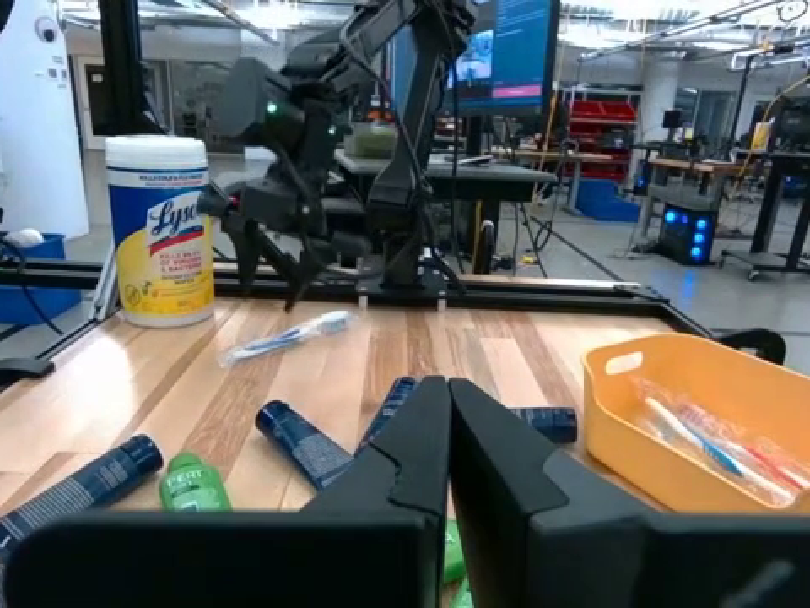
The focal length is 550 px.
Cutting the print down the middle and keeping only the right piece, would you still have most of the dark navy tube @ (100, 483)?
no
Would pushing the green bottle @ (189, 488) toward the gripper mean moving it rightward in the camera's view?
yes
